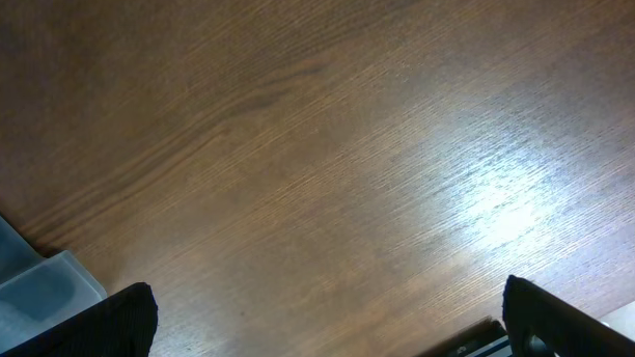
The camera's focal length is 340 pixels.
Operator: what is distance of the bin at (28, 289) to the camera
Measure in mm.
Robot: 282 millimeters
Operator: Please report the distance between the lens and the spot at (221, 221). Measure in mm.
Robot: 318 millimeters
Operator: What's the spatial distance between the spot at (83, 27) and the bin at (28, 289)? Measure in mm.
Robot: 224 millimeters
